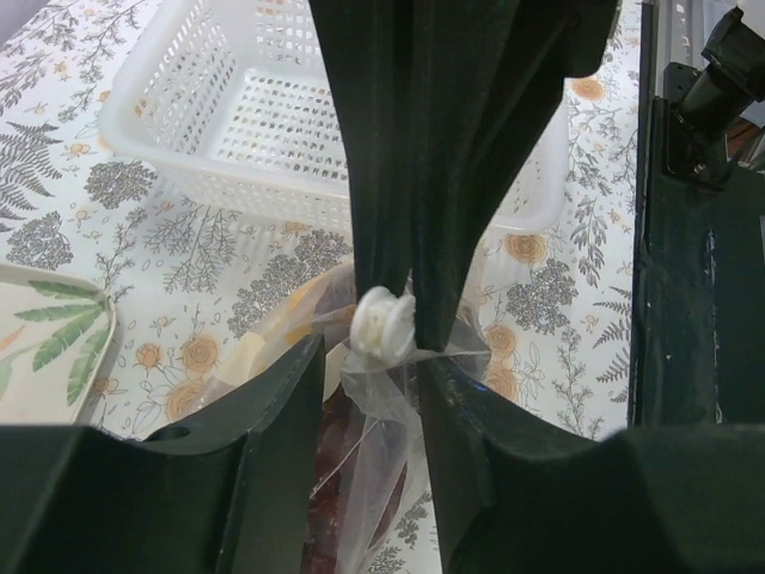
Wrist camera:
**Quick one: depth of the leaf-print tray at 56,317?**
about 36.9 cm

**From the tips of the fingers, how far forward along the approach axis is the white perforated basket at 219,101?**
about 37.8 cm

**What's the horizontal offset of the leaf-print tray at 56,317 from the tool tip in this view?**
25.1 cm left

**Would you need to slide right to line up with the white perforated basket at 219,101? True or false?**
false

